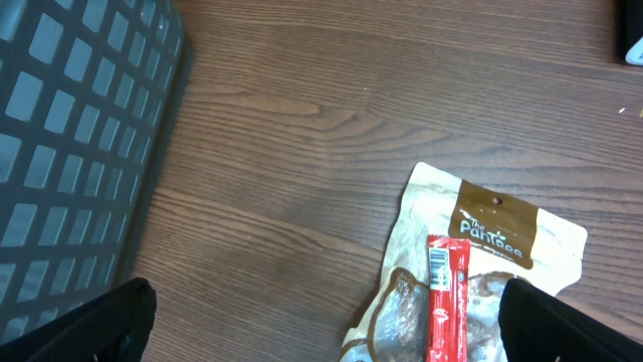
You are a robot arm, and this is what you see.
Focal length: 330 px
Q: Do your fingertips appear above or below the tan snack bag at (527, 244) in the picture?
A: below
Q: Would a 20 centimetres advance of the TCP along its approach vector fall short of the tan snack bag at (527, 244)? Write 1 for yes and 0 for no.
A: 0
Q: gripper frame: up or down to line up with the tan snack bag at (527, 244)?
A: down
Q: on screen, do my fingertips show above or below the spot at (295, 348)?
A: above
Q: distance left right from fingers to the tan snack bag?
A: 17.1 centimetres to the right
